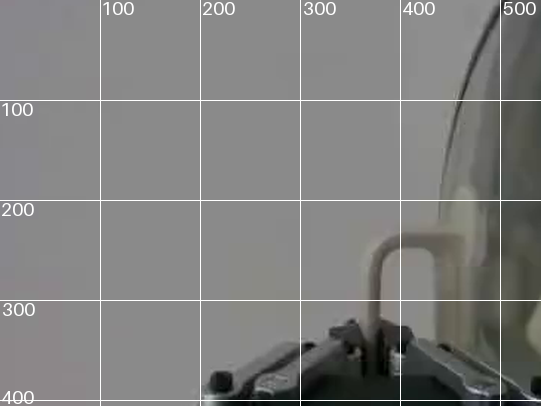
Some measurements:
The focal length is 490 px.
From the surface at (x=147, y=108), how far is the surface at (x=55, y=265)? about 18.9 cm
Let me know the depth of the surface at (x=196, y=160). about 53.7 cm
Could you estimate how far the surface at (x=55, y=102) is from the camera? about 56.4 cm
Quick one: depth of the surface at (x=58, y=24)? about 57.6 cm
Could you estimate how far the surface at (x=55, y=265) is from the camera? about 53.9 cm
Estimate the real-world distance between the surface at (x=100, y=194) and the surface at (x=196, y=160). about 10.6 cm
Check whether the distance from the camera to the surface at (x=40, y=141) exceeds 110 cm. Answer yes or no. no
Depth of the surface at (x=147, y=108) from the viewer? about 55.1 cm
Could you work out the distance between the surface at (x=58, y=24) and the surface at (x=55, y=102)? about 8.9 cm
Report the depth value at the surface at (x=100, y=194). about 54.3 cm
